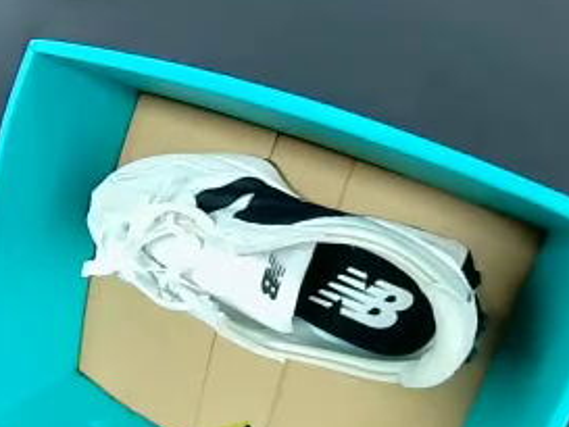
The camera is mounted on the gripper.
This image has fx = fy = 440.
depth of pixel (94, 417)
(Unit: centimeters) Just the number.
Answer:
35.0
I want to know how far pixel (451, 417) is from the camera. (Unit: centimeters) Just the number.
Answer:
28.8
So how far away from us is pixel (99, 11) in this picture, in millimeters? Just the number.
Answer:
410
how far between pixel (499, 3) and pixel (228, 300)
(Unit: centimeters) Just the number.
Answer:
28.8
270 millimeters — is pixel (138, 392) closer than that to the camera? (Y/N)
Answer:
N
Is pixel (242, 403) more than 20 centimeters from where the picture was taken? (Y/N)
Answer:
Y
